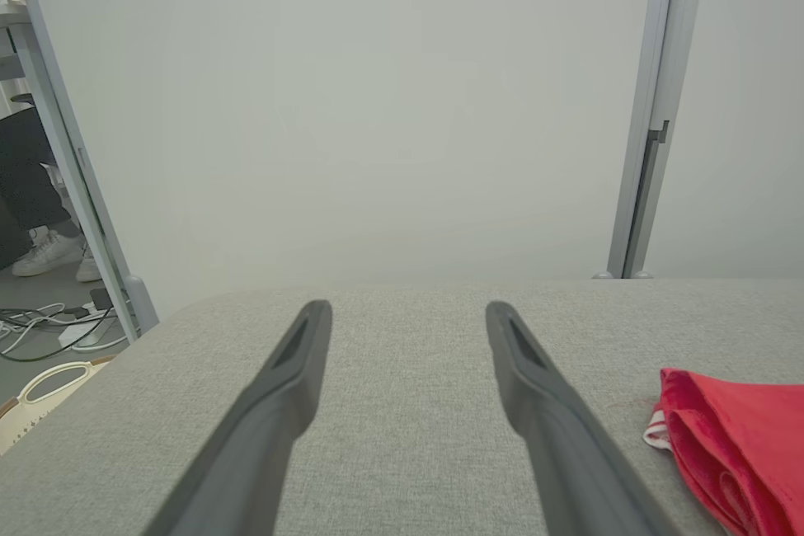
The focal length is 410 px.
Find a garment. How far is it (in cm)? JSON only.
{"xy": [12, 141], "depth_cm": 142.9}
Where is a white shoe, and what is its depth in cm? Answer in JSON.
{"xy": [56, 250], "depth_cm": 164.8}
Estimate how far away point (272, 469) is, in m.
0.069
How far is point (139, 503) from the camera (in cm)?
23.0
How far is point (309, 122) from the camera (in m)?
0.699
